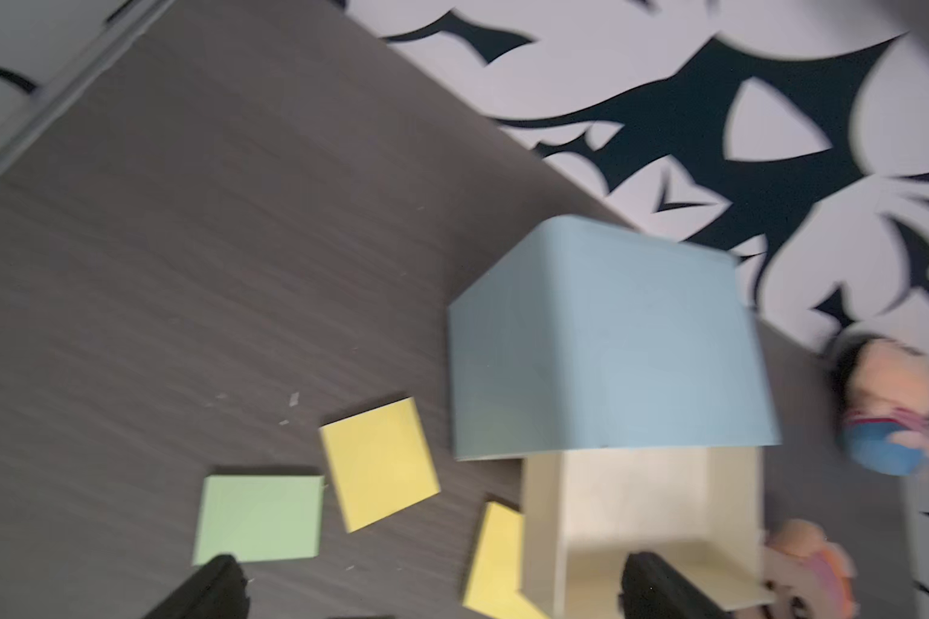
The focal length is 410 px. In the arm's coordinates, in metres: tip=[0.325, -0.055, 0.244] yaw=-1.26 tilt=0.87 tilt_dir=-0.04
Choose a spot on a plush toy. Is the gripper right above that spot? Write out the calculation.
Plush toy: at (803, 596)
Going straight down, the gripper lands at: (308, 522)
Gap right in the image: about 0.407 m
Gap up in the image: about -0.061 m
Image right, in the arm's axes = (cos(yaw), sin(yaw)) = (cos(-1.26), sin(-1.26)) = (0.306, -0.952)
Image up, in the arm's axes = (-sin(yaw), cos(yaw)) = (0.952, 0.306)
Move = gap right * image right + gap up * image up = 0.407 * (0.306, -0.952) + (-0.061) * (0.952, 0.306) = (0.066, -0.406) m
Target = tip + move = (0.325, -0.055) + (0.066, -0.406) = (0.391, -0.461) m
Length of the move = sqrt(0.066^2 + (-0.406)^2) = 0.411 m
Lined up (within 0.02 m)? 0.411 >= 0.02, so no
